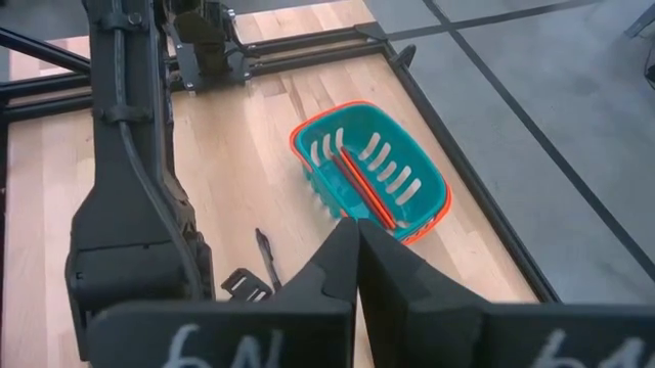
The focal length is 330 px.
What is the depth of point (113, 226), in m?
0.205
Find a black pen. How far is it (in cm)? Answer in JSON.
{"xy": [262, 240], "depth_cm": 51.0}
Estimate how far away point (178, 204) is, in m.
0.224
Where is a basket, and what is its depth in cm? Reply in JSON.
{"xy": [353, 127], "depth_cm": 57.3}
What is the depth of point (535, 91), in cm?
204.4
